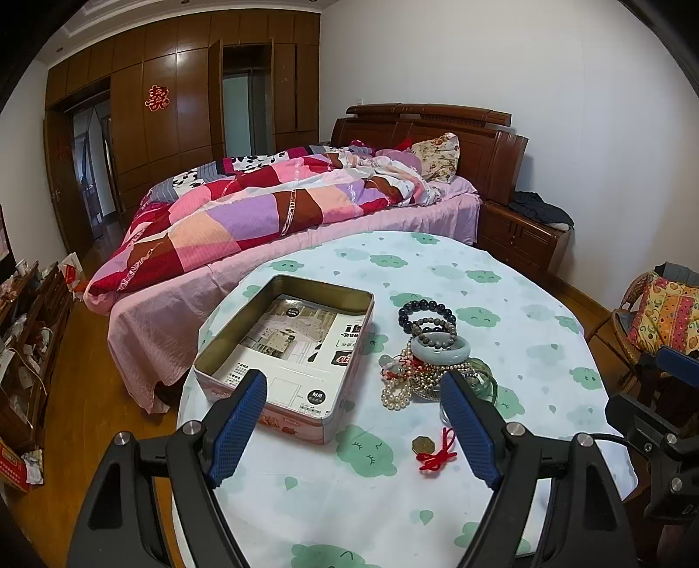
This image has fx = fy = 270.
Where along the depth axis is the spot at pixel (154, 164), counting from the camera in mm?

Estimated at 2090 millimetres.

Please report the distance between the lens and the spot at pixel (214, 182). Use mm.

Estimated at 1023 millimetres.

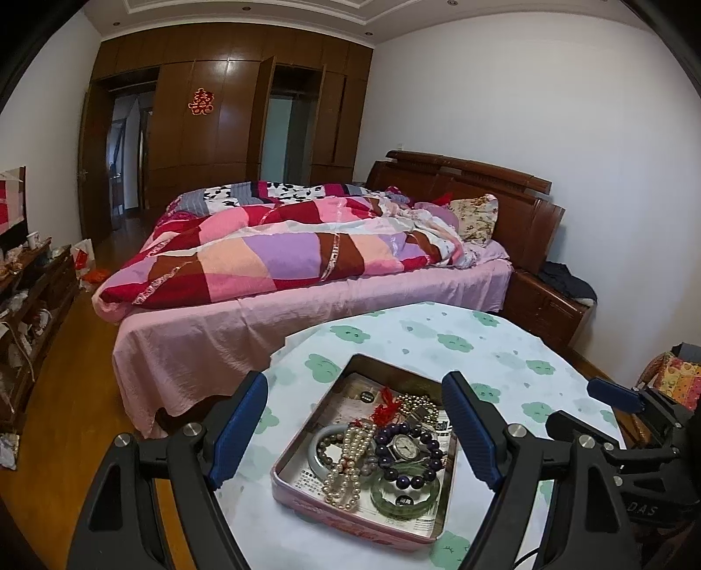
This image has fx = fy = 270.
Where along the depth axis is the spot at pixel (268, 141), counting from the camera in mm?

Estimated at 3241 millimetres.

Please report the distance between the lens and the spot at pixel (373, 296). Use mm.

Estimated at 958 millimetres.

